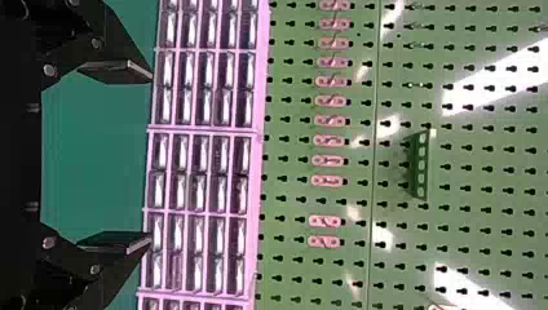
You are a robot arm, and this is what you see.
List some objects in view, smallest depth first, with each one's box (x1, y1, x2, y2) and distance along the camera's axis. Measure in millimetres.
1. green pegboard: [257, 0, 548, 310]; 677 mm
2. pink plastic hook: [308, 235, 341, 249]; 688 mm
3. pink plastic hook: [309, 214, 341, 229]; 691 mm
4. pink plastic hook: [310, 176, 346, 187]; 691 mm
5. pink plastic hook: [311, 155, 345, 167]; 694 mm
6. pink plastic hook: [313, 134, 345, 147]; 697 mm
7. pink plastic hook: [314, 115, 346, 128]; 699 mm
8. pink plastic hook: [314, 94, 346, 107]; 702 mm
9. pink plastic hook: [315, 76, 349, 88]; 704 mm
10. pink plastic hook: [317, 57, 350, 68]; 705 mm
11. pink plastic hook: [319, 37, 350, 50]; 707 mm
12. pink plastic hook: [319, 18, 352, 30]; 709 mm

